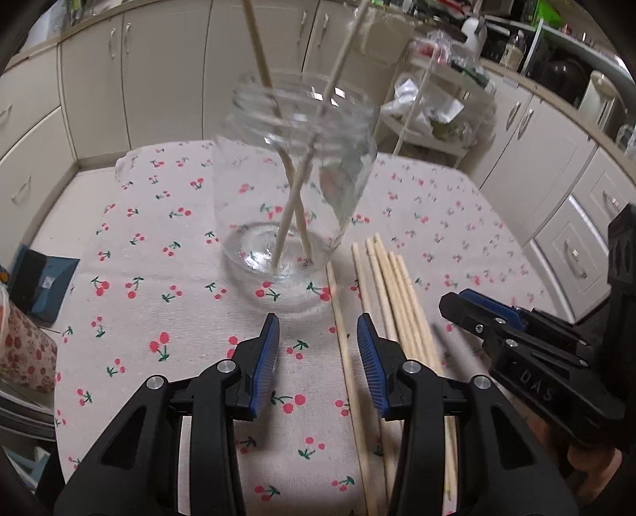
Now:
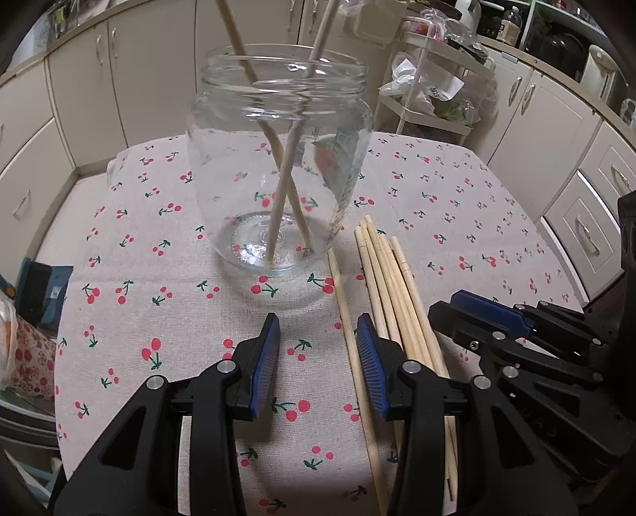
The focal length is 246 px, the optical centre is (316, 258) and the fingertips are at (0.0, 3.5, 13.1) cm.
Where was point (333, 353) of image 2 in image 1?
[327, 354]
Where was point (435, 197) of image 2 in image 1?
[427, 218]
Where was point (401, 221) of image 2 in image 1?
[393, 239]
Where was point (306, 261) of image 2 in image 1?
[306, 271]
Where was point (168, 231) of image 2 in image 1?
[178, 233]
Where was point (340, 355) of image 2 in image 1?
[333, 356]
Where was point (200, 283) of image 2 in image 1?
[209, 284]
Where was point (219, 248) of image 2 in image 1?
[229, 253]
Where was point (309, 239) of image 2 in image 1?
[310, 251]
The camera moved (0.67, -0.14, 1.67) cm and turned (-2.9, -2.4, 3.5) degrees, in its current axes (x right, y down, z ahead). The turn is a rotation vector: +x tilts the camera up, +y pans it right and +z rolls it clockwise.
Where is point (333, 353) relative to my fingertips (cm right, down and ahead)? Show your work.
Same point in image 1: (327, 354)
Lens distortion: small
Corrected for the turn = (327, 354) rotated by (2.9, 2.4, -3.5) degrees = (342, 339)
Parallax in y = 339 - 353 = -14 px
Pixels from centre = 339 - 258 = 81 px
Depth = (focal length · move down - pixels from centre · move ahead) / parallax = (246 · (-0.14) - 81 · 1.67) / (-14) = (-34.44 - 135.27) / (-14) = -169.71 / (-14) = 12.1 cm
Right of the camera ≈ 0.9 cm
Down from the camera ≈ 5.0 cm
Offset = (right, down, depth) - fingertips = (0.9, 5.0, 12.1) - (0.0, 3.5, 13.1) = (0.9, 1.5, -1.0) cm
Between the fingers? maybe
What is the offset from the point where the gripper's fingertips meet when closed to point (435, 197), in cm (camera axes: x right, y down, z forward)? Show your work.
Same point in image 1: (427, 218)
Lens distortion: too large to triangulate
Estimated depth ≈ 22.7 cm
Right of the camera ≈ 12.4 cm
Down from the camera ≈ -6.3 cm
Offset = (right, down, depth) - fingertips = (12.4, -6.3, 22.7) - (0.0, 3.5, 13.1) = (12.4, -9.8, 9.6) cm
Between the fingers? no
